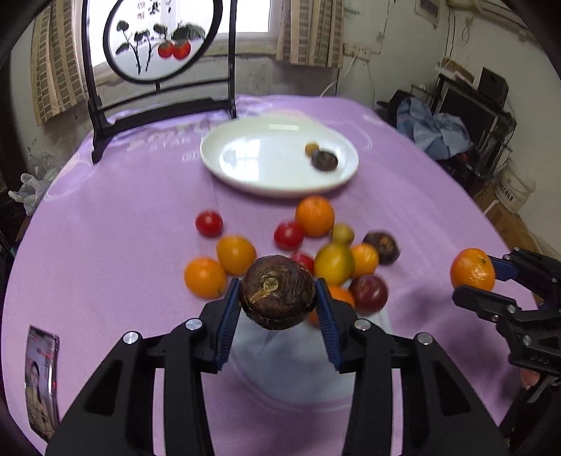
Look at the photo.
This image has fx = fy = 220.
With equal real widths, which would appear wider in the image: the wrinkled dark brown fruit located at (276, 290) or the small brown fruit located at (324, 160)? The wrinkled dark brown fruit.
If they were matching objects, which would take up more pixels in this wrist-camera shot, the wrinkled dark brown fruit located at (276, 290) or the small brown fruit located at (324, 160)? The wrinkled dark brown fruit.
